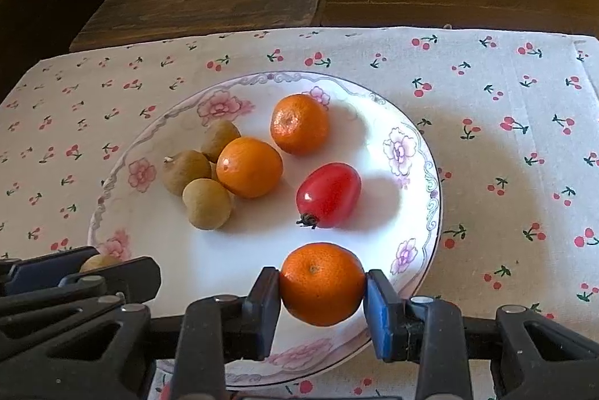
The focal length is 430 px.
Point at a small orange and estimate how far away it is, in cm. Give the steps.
Position in the image: (322, 284)
Opposite edges: (322, 242), (322, 326)
Apparent span = 326 - 242 = 84 px
Actual span ~ 2.9 cm
Depth = focal length * actual span / apparent span = 430 * 2.9 / 84 = 14.8 cm
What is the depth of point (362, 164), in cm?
23.7
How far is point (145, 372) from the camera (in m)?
0.077
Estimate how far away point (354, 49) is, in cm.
30.6
